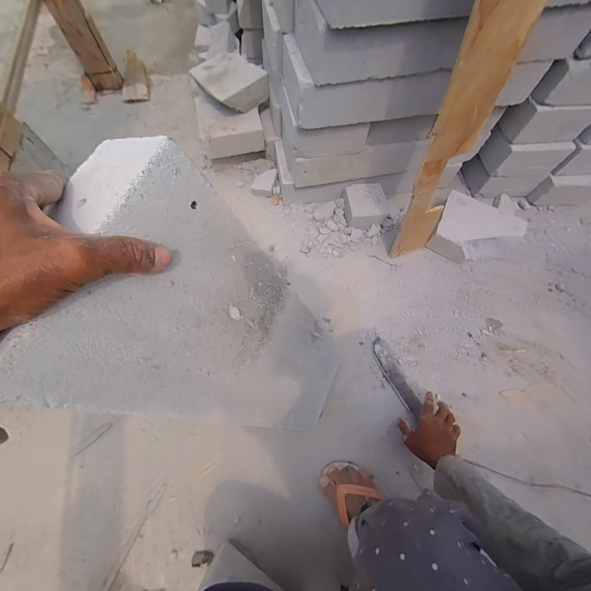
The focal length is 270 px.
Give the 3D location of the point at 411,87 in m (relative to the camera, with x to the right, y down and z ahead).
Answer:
(0.265, -0.474, 0.615)

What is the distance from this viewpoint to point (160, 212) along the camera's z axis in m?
0.197

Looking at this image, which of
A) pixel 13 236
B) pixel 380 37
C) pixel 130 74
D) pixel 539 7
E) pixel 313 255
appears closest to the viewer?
pixel 13 236

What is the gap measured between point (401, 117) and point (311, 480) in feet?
3.030

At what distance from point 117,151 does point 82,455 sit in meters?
0.749

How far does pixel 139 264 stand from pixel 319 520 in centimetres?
69.3

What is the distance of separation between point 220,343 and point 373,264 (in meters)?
0.682

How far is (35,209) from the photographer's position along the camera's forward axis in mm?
157

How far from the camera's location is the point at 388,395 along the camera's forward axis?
705 millimetres

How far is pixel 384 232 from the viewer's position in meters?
0.907

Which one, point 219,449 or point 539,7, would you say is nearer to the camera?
point 539,7

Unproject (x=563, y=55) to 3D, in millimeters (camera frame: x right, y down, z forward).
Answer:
(619, -554, 622)

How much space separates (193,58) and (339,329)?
5.026 feet

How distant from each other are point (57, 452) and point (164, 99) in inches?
53.24

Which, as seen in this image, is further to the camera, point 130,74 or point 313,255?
point 130,74

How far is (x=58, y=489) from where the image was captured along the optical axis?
614 mm

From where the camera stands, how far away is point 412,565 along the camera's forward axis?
207mm

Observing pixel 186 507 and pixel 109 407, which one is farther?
pixel 186 507

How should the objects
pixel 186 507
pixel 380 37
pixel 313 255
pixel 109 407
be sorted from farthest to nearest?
1. pixel 313 255
2. pixel 186 507
3. pixel 380 37
4. pixel 109 407

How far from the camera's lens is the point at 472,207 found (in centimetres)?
86.8

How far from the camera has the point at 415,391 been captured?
0.718 meters

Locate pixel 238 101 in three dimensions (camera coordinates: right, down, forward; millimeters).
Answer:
(-185, -628, 875)

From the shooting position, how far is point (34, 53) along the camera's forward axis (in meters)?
1.350
